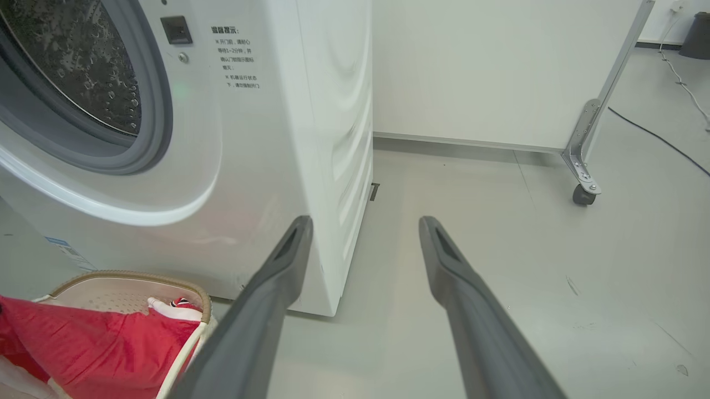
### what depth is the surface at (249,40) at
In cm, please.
The depth is 20.5 cm.

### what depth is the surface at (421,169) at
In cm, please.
The depth is 88.3 cm.

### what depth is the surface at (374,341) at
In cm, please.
The depth is 48.7 cm.

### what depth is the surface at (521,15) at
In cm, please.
The depth is 60.6 cm.

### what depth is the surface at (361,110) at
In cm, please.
The depth is 54.2 cm.

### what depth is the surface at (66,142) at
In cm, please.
The depth is 36.3 cm.

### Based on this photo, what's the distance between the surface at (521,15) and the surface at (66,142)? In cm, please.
Best guess: 90.7 cm.

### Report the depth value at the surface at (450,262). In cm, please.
Depth: 9.2 cm.

